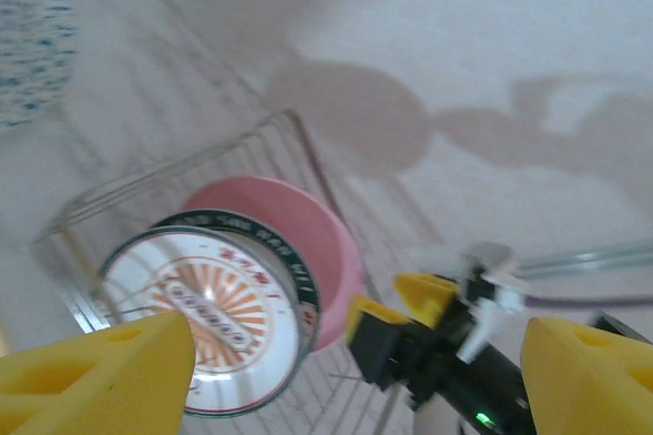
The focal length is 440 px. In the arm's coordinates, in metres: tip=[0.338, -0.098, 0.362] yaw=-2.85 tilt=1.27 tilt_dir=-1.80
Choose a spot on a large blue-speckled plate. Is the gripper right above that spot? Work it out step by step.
Large blue-speckled plate: pixel (38, 30)
Going straight down, the gripper lands: left of the image
Offset right in the image ~ -0.003 m
Offset up in the image ~ 0.286 m
Image right, in the arm's axes = (cos(yaw), sin(yaw)) = (cos(-2.85), sin(-2.85)) = (-0.958, -0.287)
Image up, in the arm's axes = (-sin(yaw), cos(yaw)) = (0.287, -0.958)
Move = offset right * image right + offset up * image up = -0.003 * (-0.958, -0.287) + 0.286 * (0.287, -0.958) = (0.085, -0.273) m
New position = tip + move = (0.338, -0.098) + (0.085, -0.273) = (0.423, -0.371) m
Length of the move = sqrt(0.085**2 + (-0.273)**2) = 0.286 m
Lined up (within 0.02 m)? 0.286 >= 0.02, so no
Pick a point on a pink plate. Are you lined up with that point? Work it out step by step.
Pink plate: pixel (272, 202)
Going straight down, the gripper lands: left of the image
Offset right in the image ~ 0.172 m
Offset up in the image ~ 0.156 m
Image right, in the arm's axes = (cos(yaw), sin(yaw)) = (cos(-2.85), sin(-2.85)) = (-0.958, -0.287)
Image up, in the arm's axes = (-sin(yaw), cos(yaw)) = (0.287, -0.958)
Move = offset right * image right + offset up * image up = 0.172 * (-0.958, -0.287) + 0.156 * (0.287, -0.958) = (-0.120, -0.199) m
New position = tip + move = (0.338, -0.098) + (-0.120, -0.199) = (0.218, -0.297) m
Length of the move = sqrt((-0.120)**2 + (-0.199)**2) = 0.232 m
Lined up (within 0.02 m)? 0.232 >= 0.02, so no
